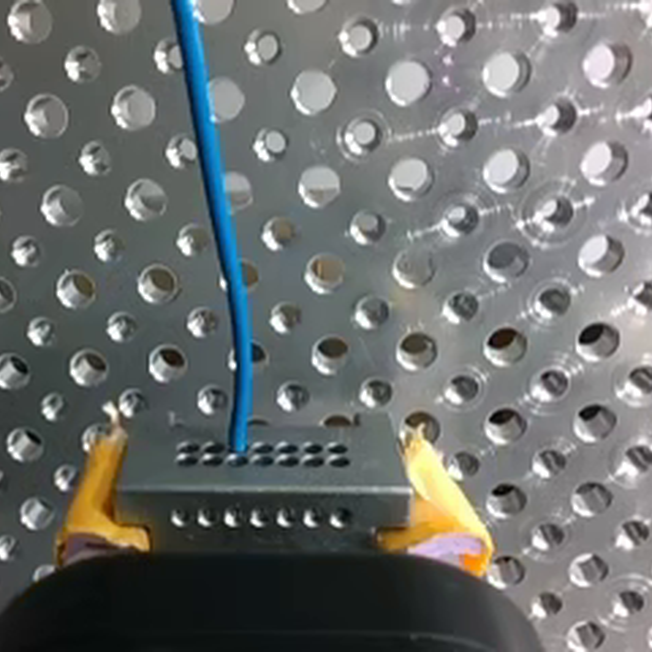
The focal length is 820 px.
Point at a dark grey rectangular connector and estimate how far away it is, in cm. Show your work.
Position in the image: (305, 495)
Edges: (117, 496), (410, 480)
Apparent size = sqrt((410 - 117)^2 + (496 - 480)^2) = 293 px
Physical size ≈ 4.1 cm
Depth = focal length * physical size / apparent size = 820 * 4.1 / 293 = 11.5 cm
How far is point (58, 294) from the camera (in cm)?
19.7
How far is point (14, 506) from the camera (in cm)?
21.8
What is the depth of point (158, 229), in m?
0.190
